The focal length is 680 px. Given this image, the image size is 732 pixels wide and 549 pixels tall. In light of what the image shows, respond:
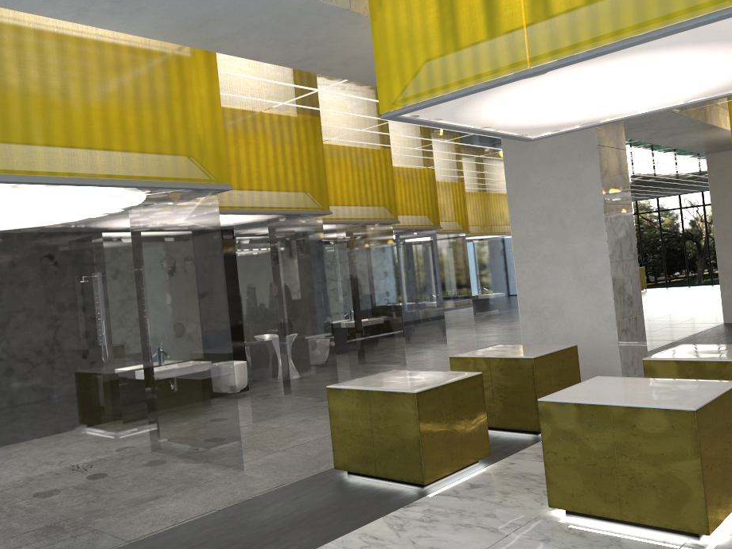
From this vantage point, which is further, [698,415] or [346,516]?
[346,516]

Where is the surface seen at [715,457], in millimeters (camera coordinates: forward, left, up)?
(6838, -2913, -1595)

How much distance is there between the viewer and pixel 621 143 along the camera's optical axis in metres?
13.9

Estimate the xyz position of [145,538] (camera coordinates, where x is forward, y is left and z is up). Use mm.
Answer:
(6681, 2247, -2739)

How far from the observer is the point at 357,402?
28.0 feet

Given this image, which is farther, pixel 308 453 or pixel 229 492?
pixel 308 453

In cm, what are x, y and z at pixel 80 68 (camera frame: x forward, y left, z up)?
(742, 326, 242)

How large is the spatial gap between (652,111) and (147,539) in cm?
764

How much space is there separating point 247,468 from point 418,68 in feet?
18.4

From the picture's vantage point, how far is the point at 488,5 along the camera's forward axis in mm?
6671

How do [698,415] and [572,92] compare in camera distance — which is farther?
[572,92]

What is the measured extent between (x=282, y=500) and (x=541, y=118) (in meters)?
5.39

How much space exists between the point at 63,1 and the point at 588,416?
625cm

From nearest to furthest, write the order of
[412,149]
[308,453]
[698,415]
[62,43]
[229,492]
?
[698,415]
[62,43]
[229,492]
[308,453]
[412,149]

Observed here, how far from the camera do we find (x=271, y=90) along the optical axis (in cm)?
1191

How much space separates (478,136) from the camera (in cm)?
1924

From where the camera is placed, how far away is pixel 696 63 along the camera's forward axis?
714cm

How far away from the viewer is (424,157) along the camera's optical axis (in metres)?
21.6

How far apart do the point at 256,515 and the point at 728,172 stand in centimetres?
2197

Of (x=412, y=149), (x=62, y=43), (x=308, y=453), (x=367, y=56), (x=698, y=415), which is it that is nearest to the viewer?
(x=698, y=415)

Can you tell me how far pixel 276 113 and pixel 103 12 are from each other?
706 centimetres

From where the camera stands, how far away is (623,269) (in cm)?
1342

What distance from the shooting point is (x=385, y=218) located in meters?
18.8
